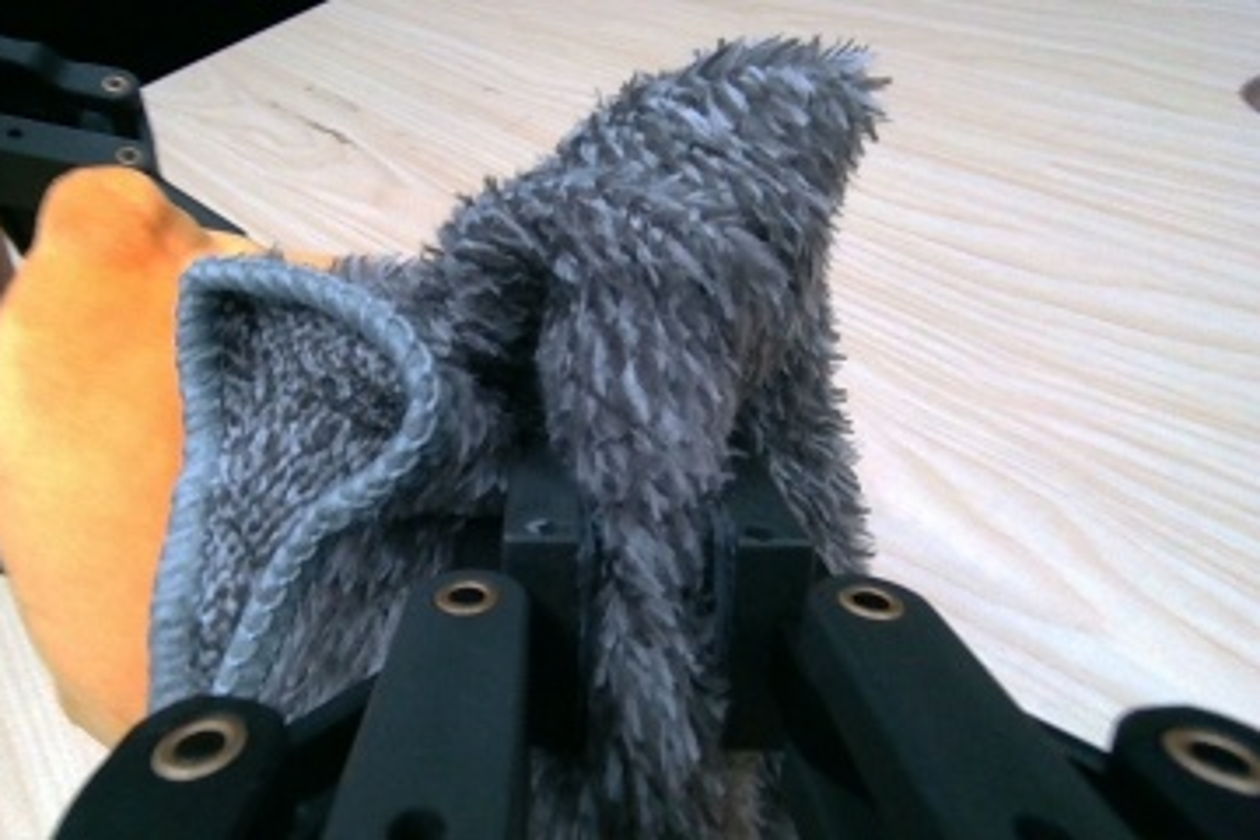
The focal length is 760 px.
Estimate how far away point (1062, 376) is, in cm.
23.4
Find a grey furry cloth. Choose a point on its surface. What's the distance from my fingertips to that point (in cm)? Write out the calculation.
Where the fingertips would meet: at (608, 463), depth ≈ 11.2 cm
Grey furry cloth: at (607, 316), depth ≈ 8.1 cm
Forward = object depth - fingertip depth = 8.1 - 11.2 = -3.1 cm
Right of the fingertips ≈ -0.3 cm
Down from the fingertips ≈ -1.7 cm
Total distance = √(forward² + right² + down²) = √((-3.1)² + (-0.3)² + (-1.7)²) = 3.5 cm
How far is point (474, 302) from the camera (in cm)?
9.0
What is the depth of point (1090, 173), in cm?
29.7
